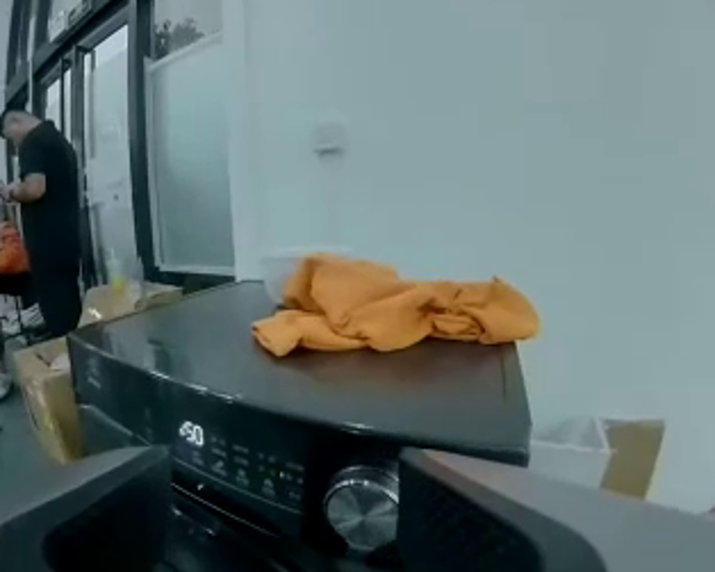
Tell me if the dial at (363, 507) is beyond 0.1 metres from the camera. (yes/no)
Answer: Yes
